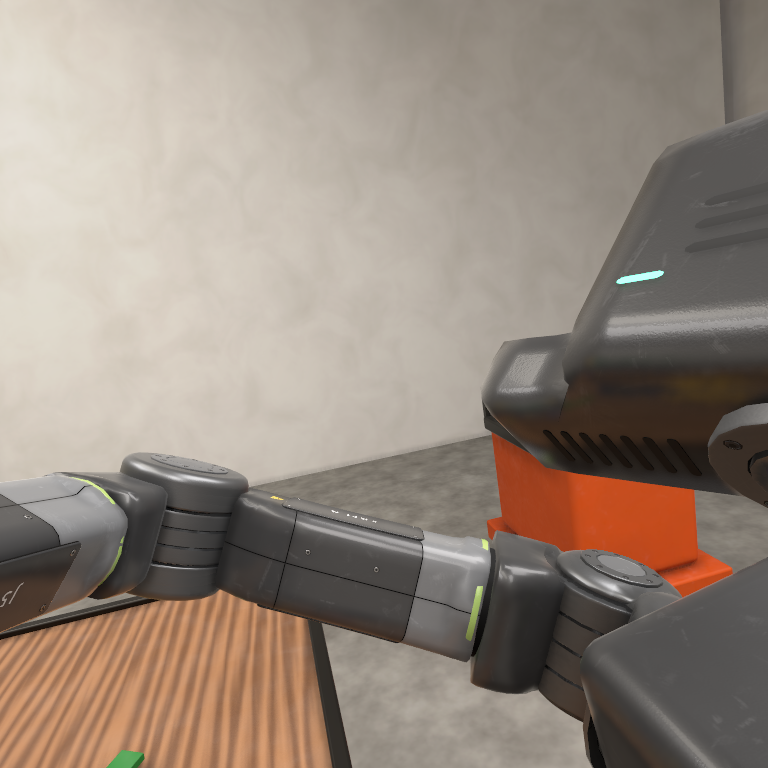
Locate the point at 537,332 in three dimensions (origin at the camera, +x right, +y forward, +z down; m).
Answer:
(1.191, 4.532, -0.400)

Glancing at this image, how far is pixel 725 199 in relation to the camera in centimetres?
13.9

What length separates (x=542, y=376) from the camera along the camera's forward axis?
0.17 m

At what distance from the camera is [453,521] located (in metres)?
3.12

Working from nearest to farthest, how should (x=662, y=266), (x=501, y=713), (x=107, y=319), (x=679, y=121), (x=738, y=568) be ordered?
1. (x=662, y=266)
2. (x=501, y=713)
3. (x=738, y=568)
4. (x=107, y=319)
5. (x=679, y=121)

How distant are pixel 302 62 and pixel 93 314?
7.108 feet

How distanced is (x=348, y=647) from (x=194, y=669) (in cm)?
150.6

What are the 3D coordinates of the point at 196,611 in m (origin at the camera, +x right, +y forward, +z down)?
(-0.308, 0.959, 0.373)

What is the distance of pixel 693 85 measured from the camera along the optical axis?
4.52m

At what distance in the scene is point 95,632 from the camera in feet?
3.09

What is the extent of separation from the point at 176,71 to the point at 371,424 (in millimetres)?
2680

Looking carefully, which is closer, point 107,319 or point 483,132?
point 107,319

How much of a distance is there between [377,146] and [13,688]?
388.5 cm

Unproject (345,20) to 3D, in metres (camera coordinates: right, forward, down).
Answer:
(-0.258, 3.907, -2.431)

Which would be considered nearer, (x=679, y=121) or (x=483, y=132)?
(x=483, y=132)

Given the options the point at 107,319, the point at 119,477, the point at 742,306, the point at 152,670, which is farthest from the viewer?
the point at 107,319

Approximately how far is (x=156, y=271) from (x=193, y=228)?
14.82 inches

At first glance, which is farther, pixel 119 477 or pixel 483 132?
pixel 483 132

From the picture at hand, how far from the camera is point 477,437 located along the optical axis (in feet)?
14.93

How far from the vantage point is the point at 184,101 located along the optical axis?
3.77 meters

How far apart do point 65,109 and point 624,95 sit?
3902mm

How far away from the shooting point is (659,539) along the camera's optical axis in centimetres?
178.8

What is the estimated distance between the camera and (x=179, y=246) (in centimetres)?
388.4
